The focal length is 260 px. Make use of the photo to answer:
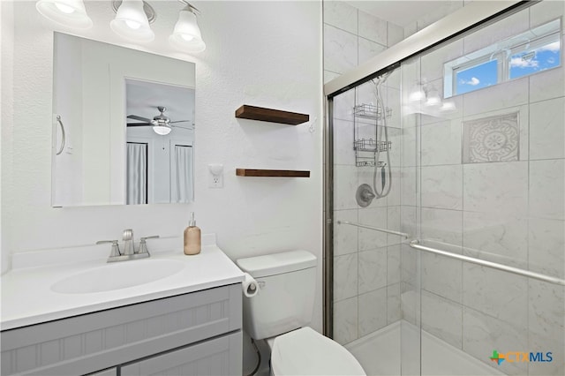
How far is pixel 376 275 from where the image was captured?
164 centimetres

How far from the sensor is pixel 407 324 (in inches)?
55.5

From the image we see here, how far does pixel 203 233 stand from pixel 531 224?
1.47 m

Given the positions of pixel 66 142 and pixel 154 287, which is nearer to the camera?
pixel 154 287

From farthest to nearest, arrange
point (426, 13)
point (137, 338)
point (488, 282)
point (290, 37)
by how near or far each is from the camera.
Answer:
point (426, 13), point (290, 37), point (488, 282), point (137, 338)

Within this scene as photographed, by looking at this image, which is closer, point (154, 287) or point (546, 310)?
point (154, 287)

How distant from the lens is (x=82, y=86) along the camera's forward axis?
1136 mm

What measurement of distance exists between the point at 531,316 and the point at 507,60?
1122 mm

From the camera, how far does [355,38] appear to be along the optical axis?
6.37ft

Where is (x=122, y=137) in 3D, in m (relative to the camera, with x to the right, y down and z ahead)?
(-0.75, -0.24, 1.21)

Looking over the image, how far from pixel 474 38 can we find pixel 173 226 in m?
1.59

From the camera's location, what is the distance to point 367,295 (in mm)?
1679

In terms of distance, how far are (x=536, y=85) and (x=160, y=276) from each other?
1.76 m

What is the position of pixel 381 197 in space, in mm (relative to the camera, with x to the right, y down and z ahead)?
(589, 55, 1538)

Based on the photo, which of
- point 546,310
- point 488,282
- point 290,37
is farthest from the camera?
point 290,37

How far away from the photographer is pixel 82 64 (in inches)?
44.9

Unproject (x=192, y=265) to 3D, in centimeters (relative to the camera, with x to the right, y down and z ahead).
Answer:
(-39, 33, 111)

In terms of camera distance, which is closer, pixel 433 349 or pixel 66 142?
pixel 66 142

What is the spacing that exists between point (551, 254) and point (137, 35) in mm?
2002

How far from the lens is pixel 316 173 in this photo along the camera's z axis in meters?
1.76

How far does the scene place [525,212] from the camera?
1051mm

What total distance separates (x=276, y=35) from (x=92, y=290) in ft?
5.41

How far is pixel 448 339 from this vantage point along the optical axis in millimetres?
1419
